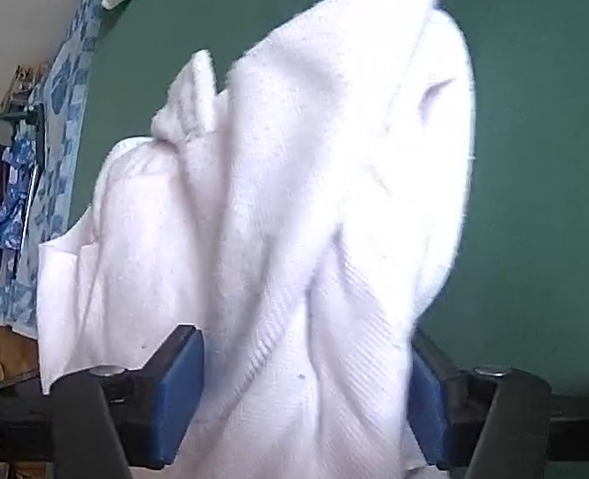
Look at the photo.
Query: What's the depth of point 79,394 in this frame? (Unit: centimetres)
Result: Roughly 8.9 centimetres.
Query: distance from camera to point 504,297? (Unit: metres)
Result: Maybe 0.169 metres.
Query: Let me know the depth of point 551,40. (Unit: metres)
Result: 0.164 metres.
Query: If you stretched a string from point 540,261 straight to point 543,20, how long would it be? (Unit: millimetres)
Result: It comes to 68 millimetres.
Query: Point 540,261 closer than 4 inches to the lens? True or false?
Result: False
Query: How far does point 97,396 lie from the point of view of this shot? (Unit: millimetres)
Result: It's roughly 88 millimetres from the lens.
